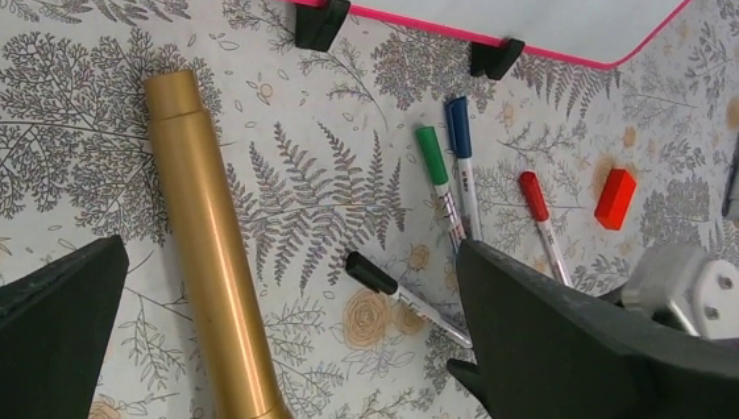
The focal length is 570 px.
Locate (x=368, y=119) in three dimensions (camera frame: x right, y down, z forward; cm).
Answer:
(-0.2, -5.7, 35.5)

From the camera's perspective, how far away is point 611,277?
22.27 inches

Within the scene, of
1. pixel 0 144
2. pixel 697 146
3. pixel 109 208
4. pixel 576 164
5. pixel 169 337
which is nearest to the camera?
pixel 0 144

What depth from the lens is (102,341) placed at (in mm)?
125

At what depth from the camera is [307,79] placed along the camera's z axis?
0.323 m

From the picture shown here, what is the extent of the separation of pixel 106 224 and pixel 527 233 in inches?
13.04

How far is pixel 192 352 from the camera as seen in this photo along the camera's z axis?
0.294m

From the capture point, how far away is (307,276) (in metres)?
0.338

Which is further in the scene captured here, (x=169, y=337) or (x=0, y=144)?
(x=169, y=337)

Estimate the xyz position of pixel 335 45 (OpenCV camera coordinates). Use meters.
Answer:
(-0.021, -0.098, 0.333)

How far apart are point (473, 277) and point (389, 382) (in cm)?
27.1

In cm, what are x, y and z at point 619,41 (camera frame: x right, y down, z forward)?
(19.0, -13.0, 45.4)

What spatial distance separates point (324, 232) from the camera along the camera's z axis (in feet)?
1.123

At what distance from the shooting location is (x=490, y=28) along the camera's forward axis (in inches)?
14.62

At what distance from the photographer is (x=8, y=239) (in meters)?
0.230

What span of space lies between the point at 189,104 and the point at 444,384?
0.283m

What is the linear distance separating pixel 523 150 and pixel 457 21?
0.144 metres

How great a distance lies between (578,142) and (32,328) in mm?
486

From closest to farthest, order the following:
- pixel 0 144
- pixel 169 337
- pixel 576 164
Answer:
1. pixel 0 144
2. pixel 169 337
3. pixel 576 164

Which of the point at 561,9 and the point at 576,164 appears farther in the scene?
the point at 576,164

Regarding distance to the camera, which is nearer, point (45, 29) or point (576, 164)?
point (45, 29)

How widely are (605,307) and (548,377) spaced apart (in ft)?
0.050

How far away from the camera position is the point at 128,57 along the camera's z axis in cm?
25.5
